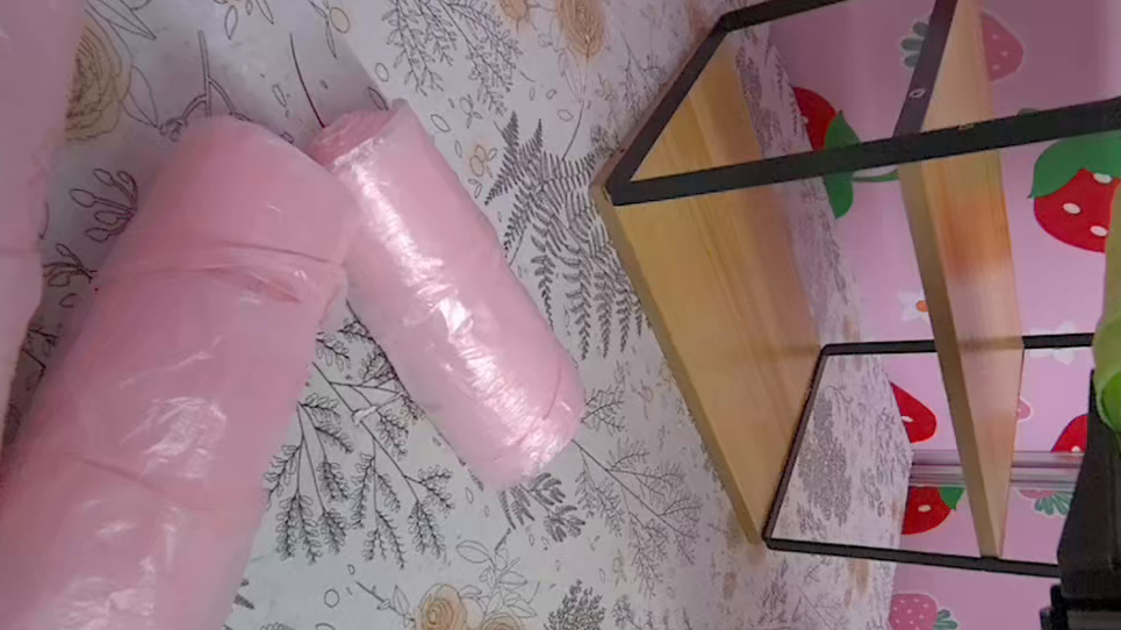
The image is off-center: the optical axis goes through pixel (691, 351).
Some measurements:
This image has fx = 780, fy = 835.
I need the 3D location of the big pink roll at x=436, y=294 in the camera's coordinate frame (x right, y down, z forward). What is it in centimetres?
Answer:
-8.0, -2.9, 26.8
